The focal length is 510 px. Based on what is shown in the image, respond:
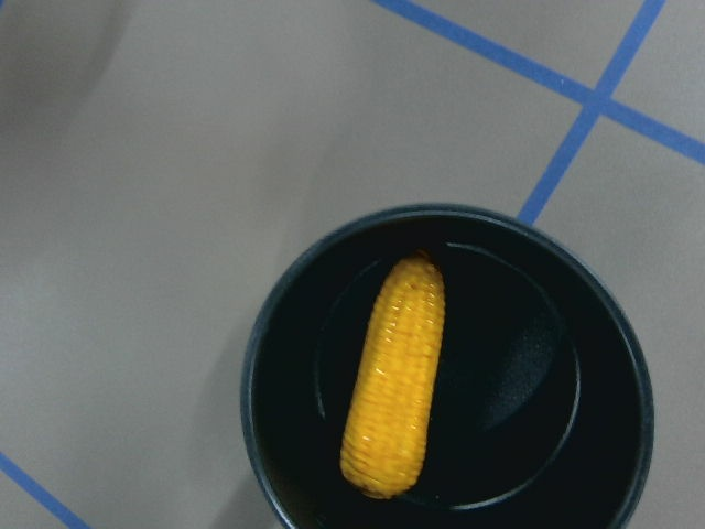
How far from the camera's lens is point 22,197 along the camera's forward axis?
36.4 centimetres

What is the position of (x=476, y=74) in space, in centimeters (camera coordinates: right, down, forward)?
(7.3, -11.1, 29.9)

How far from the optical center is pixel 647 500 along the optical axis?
0.27 meters

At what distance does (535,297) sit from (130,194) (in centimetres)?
26.9

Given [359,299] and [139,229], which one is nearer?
[359,299]

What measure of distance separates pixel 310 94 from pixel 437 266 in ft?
0.45

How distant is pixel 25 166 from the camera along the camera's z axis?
1.193 feet

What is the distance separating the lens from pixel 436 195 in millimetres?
302

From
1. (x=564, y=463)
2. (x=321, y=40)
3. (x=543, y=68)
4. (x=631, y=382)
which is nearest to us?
(x=631, y=382)

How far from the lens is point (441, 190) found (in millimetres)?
302

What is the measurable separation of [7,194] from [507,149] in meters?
0.35

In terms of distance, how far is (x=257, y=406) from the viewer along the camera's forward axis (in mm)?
237

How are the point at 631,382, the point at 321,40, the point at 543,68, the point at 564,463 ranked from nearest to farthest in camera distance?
the point at 631,382 < the point at 564,463 < the point at 543,68 < the point at 321,40

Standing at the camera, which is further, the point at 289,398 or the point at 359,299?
the point at 359,299

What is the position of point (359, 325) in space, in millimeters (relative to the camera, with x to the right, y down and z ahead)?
(4, 38, 307)

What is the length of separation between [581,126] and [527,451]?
0.19 metres

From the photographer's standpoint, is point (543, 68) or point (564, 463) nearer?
point (564, 463)

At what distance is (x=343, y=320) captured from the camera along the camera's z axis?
0.31 metres

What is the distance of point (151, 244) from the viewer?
34.1 cm

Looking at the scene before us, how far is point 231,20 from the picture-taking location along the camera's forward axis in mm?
333

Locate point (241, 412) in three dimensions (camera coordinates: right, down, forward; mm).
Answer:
(-51, 68, 232)

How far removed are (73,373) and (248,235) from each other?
6.30 inches

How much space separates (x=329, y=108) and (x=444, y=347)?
16.2cm
